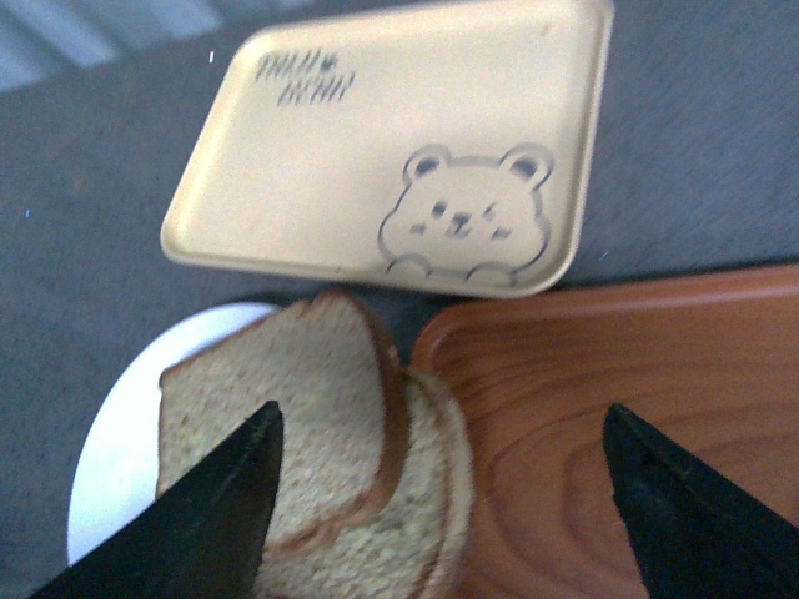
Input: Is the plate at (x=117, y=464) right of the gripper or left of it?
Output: left
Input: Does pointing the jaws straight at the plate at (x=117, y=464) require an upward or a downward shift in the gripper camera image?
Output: down
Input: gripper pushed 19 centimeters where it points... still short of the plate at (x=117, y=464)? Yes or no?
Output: no
